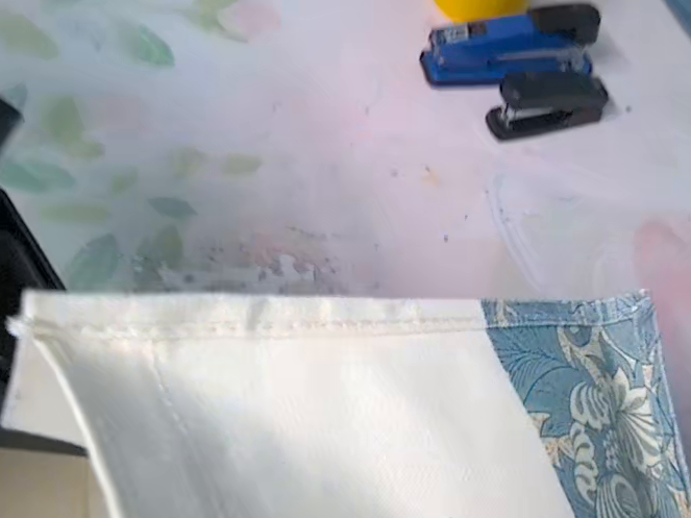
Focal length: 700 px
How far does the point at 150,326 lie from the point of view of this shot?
around 8.3 inches
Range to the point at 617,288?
around 20.5 inches
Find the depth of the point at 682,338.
around 19.8 inches
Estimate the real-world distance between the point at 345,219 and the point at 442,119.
around 5.1 inches
